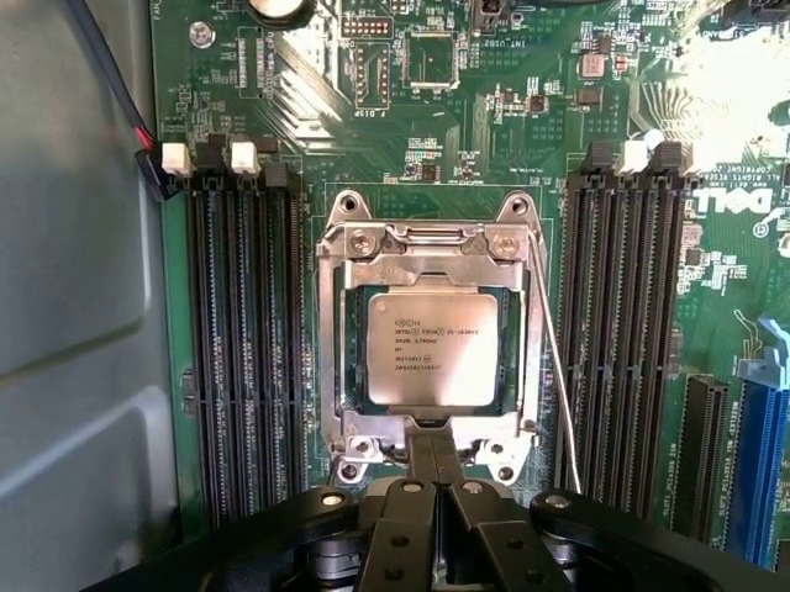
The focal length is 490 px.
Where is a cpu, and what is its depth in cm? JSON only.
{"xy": [432, 350], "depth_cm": 15.8}
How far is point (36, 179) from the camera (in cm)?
10.8
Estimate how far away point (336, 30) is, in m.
0.15
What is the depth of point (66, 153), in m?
0.12
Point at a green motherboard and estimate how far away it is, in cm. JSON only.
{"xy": [494, 123], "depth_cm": 15.6}
